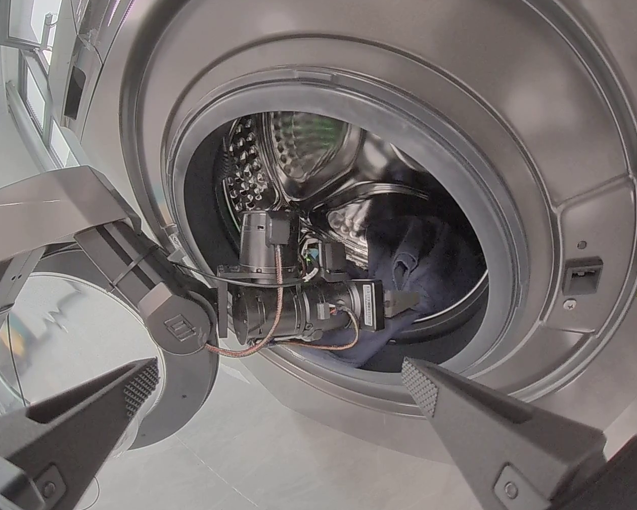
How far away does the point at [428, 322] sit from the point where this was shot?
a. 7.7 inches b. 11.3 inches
b
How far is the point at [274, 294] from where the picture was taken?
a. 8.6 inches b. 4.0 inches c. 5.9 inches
a
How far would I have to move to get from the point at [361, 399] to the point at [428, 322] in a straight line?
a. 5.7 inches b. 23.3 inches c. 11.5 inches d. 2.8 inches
a
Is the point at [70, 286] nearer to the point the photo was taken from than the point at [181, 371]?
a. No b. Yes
b
